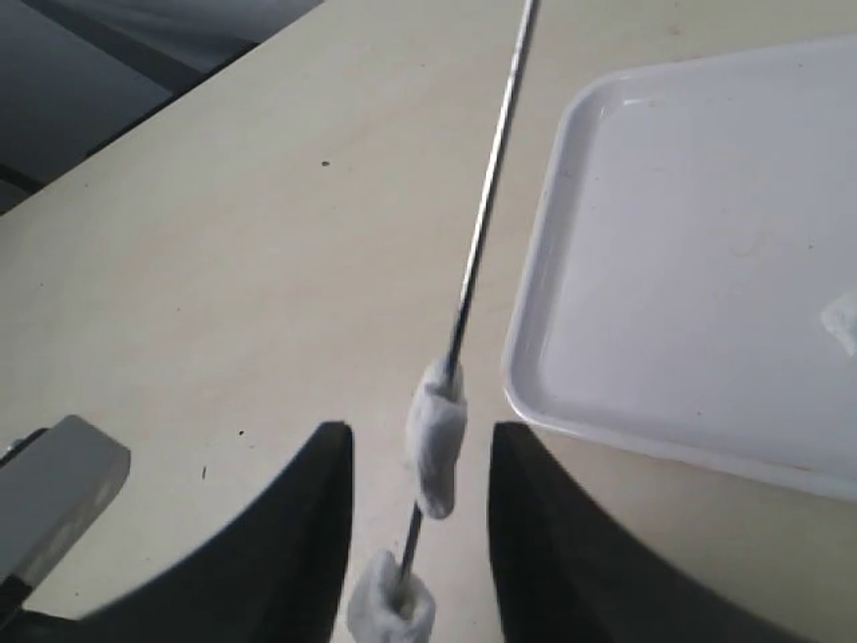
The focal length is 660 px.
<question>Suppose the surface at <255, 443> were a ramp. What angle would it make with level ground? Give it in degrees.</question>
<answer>around 0 degrees</answer>
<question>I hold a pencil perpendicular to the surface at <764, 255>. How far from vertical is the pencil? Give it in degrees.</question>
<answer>around 1 degree</answer>
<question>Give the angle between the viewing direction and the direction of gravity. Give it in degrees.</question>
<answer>around 42 degrees</answer>
